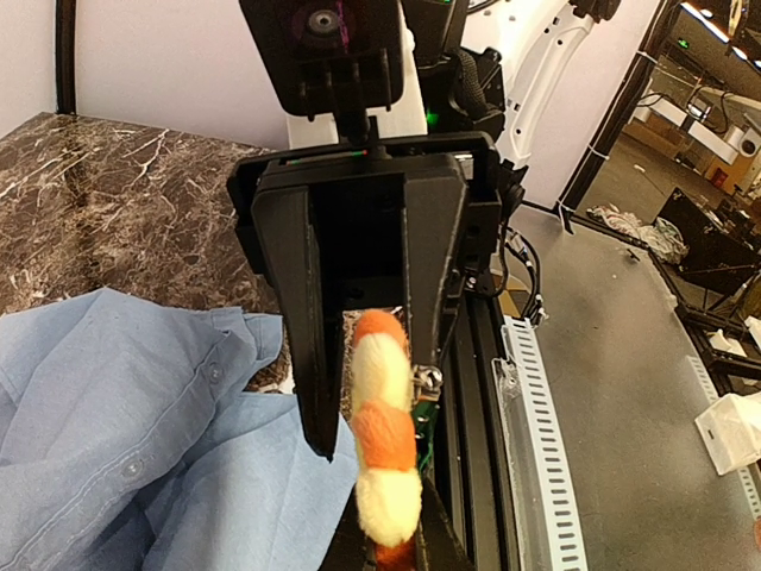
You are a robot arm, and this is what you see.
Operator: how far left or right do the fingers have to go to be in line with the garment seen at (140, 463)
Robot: 0.117 m left
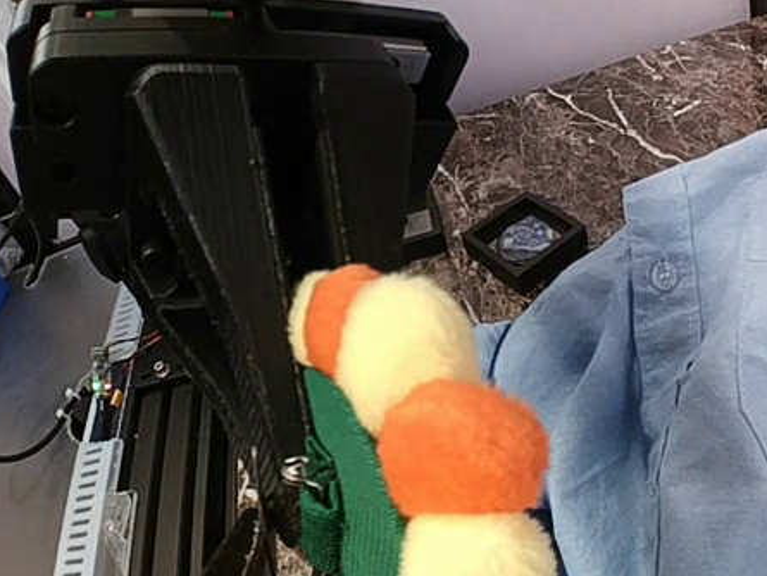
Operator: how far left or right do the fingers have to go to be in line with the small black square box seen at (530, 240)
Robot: 0.128 m right
